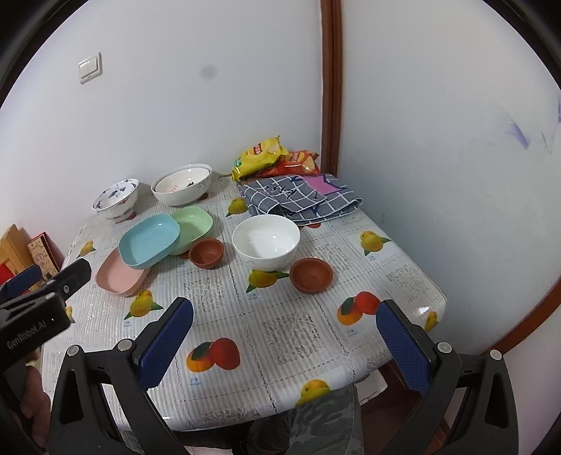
(1) Can you see whether the spot at pixel (360, 199) or the spot at pixel (410, 338) is farther from the camera?
[A] the spot at pixel (360, 199) [B] the spot at pixel (410, 338)
Solution: A
(2) Can you see whether the spot at pixel (401, 108) or the spot at pixel (138, 317) is farther from the camera?
[A] the spot at pixel (138, 317) [B] the spot at pixel (401, 108)
Solution: B
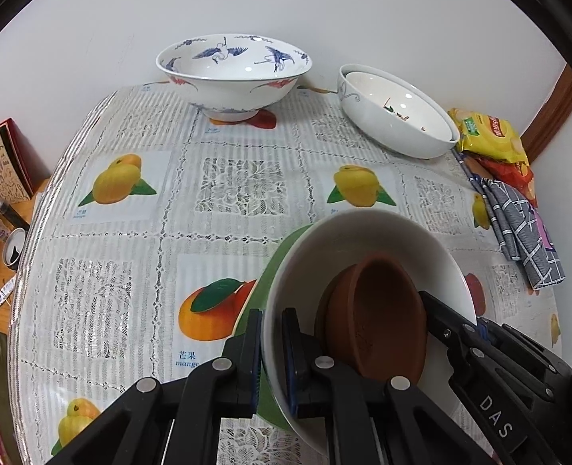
(3) Can you see whether the spot at pixel (439, 338) or the spot at pixel (211, 190) is farther from the camera?
[A] the spot at pixel (439, 338) [B] the spot at pixel (211, 190)
Solution: B
(4) Can you see whether the spot at pixel (99, 396) or the spot at pixel (444, 93) is farther from the camera?
[A] the spot at pixel (444, 93) [B] the spot at pixel (99, 396)
Solution: A
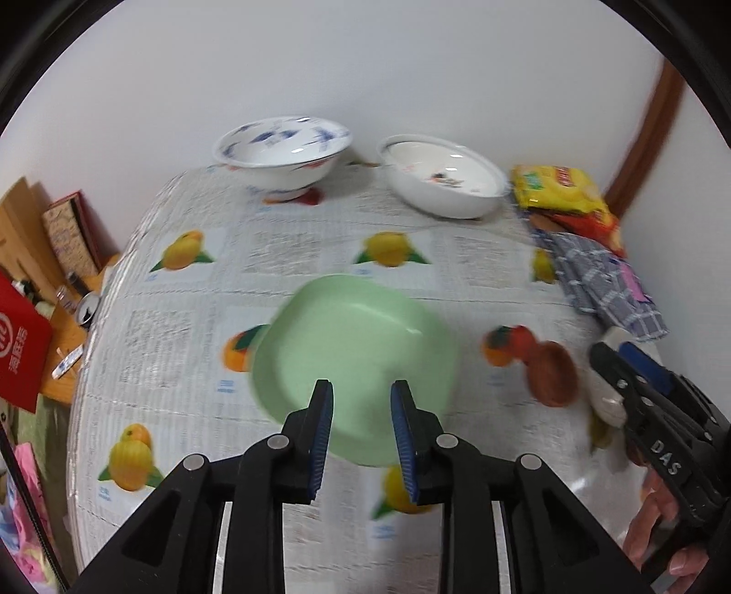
(5) Can you see whether the spot at pixel (441, 187) or the spot at pixel (154, 416) is farther from the camera?
[A] the spot at pixel (441, 187) [B] the spot at pixel (154, 416)
Solution: A
(6) Can you see whether the spot at pixel (150, 294) or the spot at pixel (293, 399) is farther from the camera?
[A] the spot at pixel (293, 399) [B] the spot at pixel (150, 294)
Solution: B
